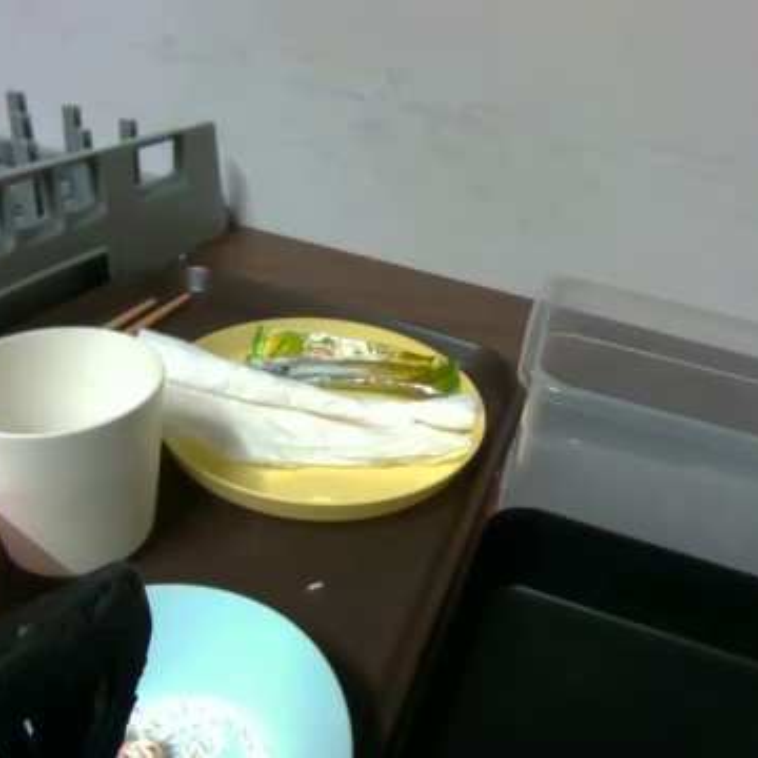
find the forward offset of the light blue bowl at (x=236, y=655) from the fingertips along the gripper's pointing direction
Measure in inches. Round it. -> ~4 inches
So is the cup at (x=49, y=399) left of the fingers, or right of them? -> left
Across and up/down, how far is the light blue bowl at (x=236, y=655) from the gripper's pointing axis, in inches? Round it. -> 3 inches to the left and 5 inches down
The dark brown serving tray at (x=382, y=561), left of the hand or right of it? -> left
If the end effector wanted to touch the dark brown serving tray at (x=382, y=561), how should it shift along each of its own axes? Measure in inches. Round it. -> 2 inches to the left, 5 inches down and 7 inches forward
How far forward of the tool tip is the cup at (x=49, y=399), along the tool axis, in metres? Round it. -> ~0.18 metres
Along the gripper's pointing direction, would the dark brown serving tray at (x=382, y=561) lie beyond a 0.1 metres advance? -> yes
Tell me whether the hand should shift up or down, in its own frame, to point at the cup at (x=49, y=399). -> down
